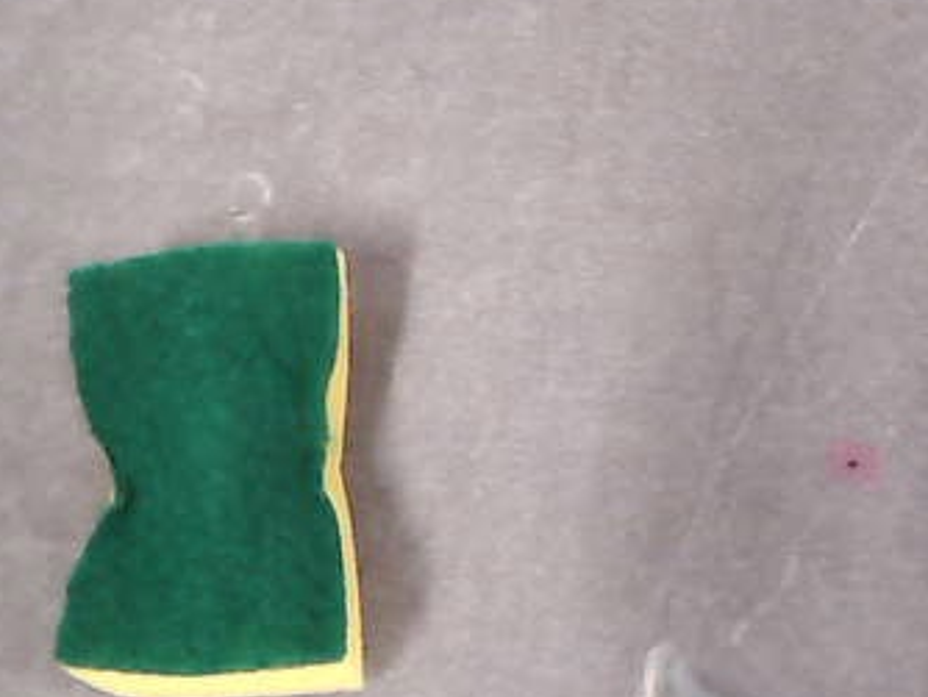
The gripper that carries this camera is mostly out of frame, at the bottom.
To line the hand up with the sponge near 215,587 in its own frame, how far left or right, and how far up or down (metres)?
The gripper should go 0.020 metres to the left and 0.051 metres down.
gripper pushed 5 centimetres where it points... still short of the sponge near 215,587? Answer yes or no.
Yes.
